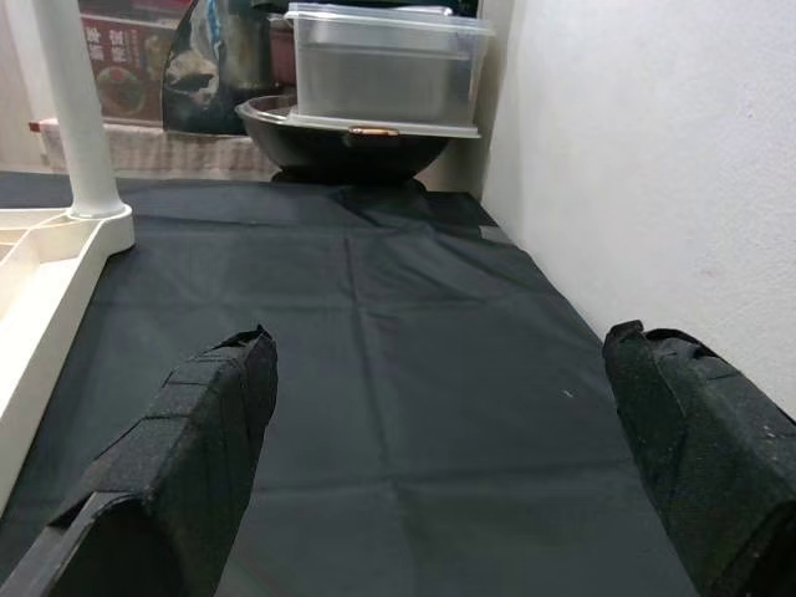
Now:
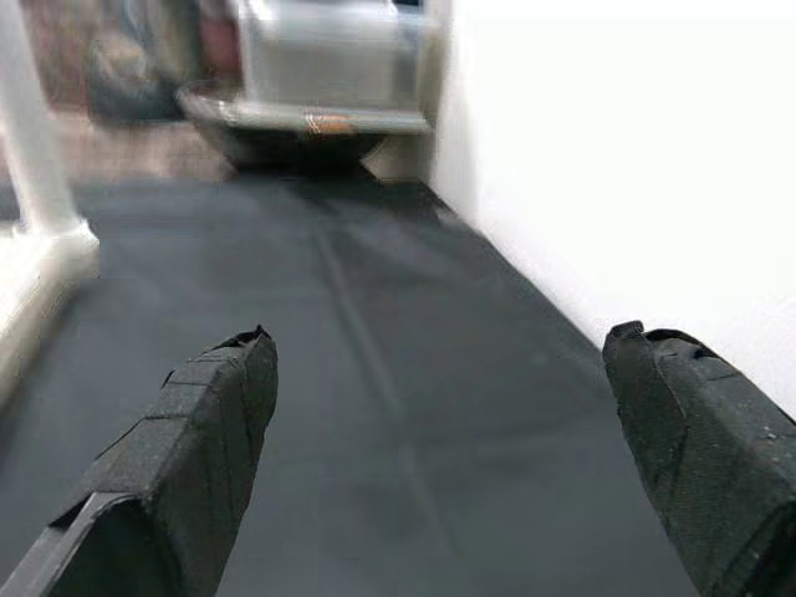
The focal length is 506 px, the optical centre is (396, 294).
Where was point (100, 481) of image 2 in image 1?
on the gripper
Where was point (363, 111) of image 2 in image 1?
[415, 123]
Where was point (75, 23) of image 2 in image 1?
[158, 43]
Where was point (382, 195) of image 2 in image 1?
[425, 207]
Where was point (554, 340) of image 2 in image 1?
hidden
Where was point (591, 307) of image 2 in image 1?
hidden
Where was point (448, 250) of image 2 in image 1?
[488, 266]
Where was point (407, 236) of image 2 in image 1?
[446, 250]
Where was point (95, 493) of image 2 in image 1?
on the gripper
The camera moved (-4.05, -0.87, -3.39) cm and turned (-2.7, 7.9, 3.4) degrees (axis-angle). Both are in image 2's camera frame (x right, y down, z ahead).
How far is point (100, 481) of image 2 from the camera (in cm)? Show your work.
Same point in image 1: it moves with the camera, so can't triangulate
Depth by eye ≈ 6.1 cm
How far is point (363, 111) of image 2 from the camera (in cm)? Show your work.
Same point in image 1: (415, 123)
Lens distortion: small
Without the rotation = (415, 123) rotated by (2.7, -7.9, -3.4) degrees = (334, 96)
Shift in x = 334 - 363 = -29 px
Pixels from centre = 334 - 396 = -62 px
Depth = (focal length × move right - pixels from centre × move ahead) / shift = (506 × (-4.05) - (-62) × (-3.39)) / (-29) = (-2049.3 - 210.18) / (-29) = -2259.48 / (-29) = 77.9 cm
